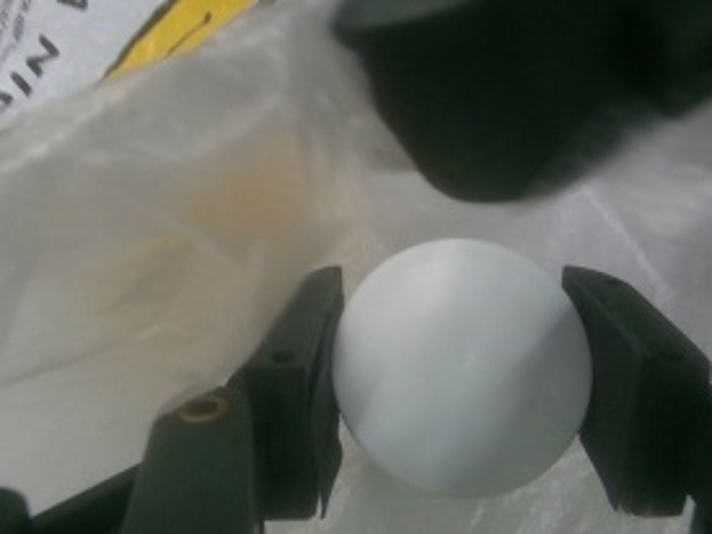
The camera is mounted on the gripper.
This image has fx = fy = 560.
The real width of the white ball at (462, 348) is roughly 3.5cm.
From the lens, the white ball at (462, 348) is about 7.2cm away.
